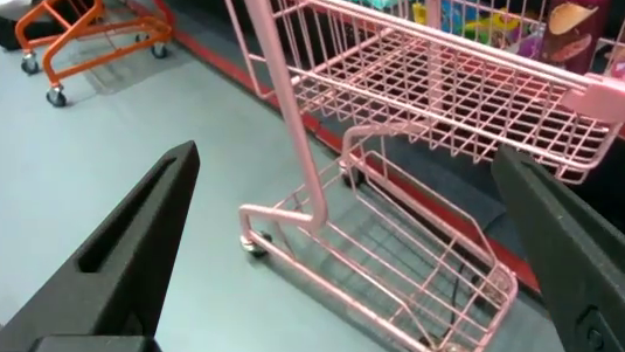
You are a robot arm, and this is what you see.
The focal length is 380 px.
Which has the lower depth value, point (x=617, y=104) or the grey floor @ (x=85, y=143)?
Point (x=617, y=104) is closest.
